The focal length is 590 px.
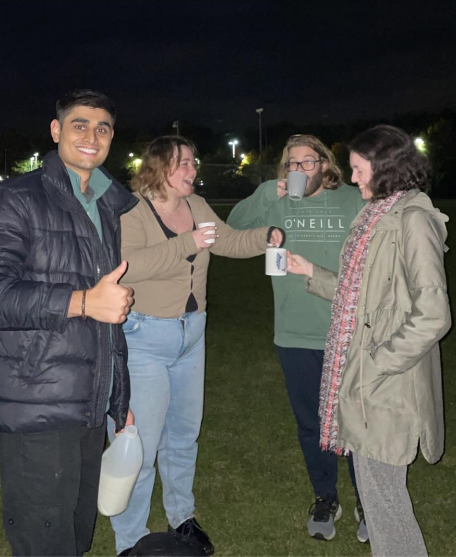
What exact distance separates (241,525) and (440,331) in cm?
205

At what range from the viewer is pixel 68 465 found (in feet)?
7.18

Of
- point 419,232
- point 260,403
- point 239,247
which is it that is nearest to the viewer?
point 419,232

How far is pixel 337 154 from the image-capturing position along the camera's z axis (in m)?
73.4

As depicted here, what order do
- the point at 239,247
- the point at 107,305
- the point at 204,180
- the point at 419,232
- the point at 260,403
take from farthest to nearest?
1. the point at 204,180
2. the point at 260,403
3. the point at 239,247
4. the point at 419,232
5. the point at 107,305

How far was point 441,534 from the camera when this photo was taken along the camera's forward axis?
11.7 ft

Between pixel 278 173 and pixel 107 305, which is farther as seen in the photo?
pixel 278 173

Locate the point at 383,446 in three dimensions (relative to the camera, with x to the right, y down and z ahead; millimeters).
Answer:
(660, 714, 2490)

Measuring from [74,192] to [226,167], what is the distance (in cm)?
5440

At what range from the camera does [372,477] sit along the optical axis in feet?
8.39

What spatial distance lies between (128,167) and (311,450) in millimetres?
72911

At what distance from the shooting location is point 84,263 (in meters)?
2.18

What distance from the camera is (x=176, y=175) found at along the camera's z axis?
3102mm

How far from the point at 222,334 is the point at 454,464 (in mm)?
4129

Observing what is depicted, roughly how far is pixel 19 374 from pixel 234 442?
308 centimetres

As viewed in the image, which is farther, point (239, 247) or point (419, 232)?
point (239, 247)

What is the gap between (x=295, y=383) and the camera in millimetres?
3494

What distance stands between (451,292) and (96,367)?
9380 mm

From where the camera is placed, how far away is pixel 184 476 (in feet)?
11.2

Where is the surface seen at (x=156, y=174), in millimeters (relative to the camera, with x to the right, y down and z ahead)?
(-381, -552, 3105)

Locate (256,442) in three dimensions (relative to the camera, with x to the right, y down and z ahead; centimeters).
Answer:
(24, 136, 486)

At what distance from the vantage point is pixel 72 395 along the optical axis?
7.07 feet

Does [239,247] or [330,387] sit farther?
[239,247]
